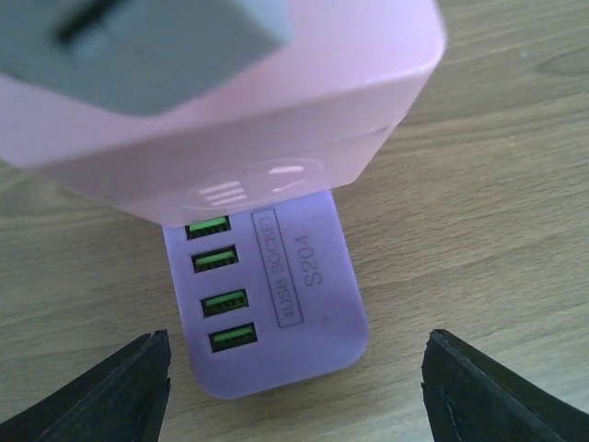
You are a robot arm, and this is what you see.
1. Using depth, how far is the spot at pixel (280, 396) from the spot at pixel (264, 309)? Answer in a sentence.
It comes to 1.7 inches.
2. The spot at pixel (566, 345) vs the purple socket strip near (277, 314): is the first one nearer the camera?
No
3. What's the depth to the spot at pixel (474, 115)? Tell me briefly.
About 5.6 inches from the camera.
4. How much distance separates the camera from the spot at pixel (280, 396)? Answer in a sentence.
It's 4.8 inches away.
